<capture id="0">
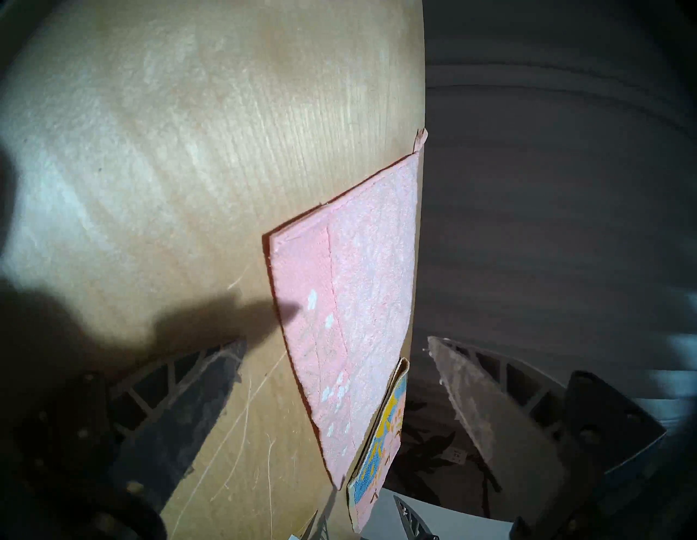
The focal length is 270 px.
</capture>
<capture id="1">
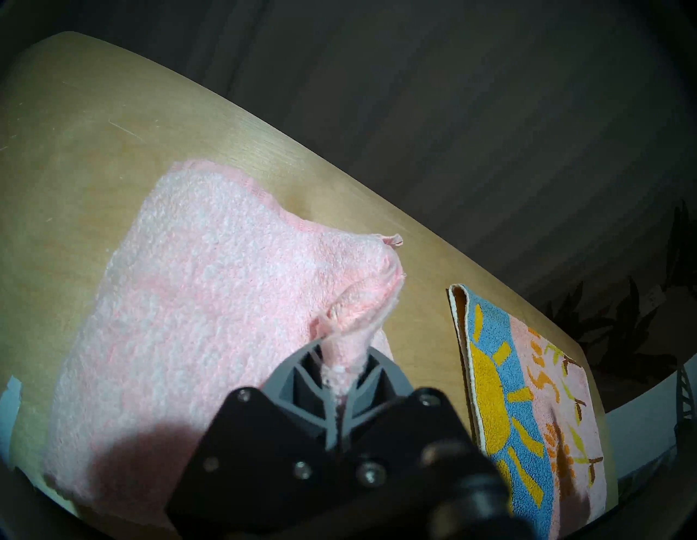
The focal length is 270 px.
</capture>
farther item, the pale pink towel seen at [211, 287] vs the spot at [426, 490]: the pale pink towel seen at [211, 287]
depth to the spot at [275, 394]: 8 centimetres
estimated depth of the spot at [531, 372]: 30 centimetres
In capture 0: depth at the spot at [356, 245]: 22 centimetres
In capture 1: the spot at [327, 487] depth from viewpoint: 5 centimetres
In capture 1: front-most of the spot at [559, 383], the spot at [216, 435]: the spot at [216, 435]
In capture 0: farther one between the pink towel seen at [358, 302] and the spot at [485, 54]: the spot at [485, 54]
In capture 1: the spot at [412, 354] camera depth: 22 centimetres
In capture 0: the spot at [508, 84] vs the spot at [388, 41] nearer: the spot at [388, 41]
